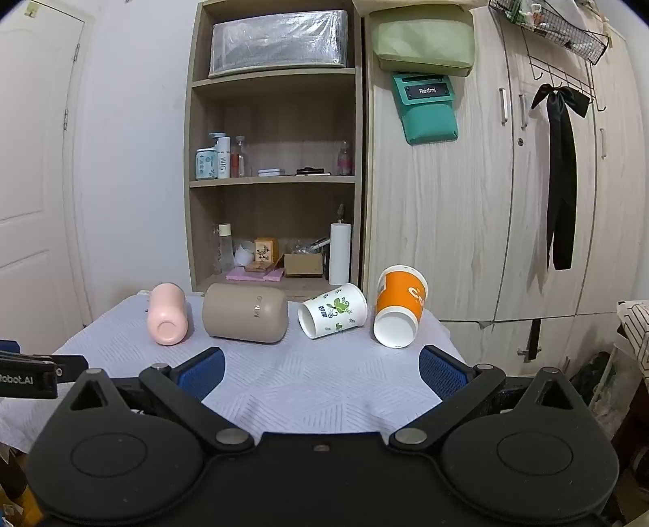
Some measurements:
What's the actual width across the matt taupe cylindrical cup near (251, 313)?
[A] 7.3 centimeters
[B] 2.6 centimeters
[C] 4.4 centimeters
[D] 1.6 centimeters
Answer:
A
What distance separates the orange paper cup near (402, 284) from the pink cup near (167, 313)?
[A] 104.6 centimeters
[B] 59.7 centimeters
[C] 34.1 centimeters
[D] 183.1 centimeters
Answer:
C
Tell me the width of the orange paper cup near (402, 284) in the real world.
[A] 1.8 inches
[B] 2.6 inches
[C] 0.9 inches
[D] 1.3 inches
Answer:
B
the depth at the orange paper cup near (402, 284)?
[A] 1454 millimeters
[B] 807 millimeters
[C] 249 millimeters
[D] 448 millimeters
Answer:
D
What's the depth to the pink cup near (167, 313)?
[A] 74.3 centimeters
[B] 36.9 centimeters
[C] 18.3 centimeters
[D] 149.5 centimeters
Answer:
B
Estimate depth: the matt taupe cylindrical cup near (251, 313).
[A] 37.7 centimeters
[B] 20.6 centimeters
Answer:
A
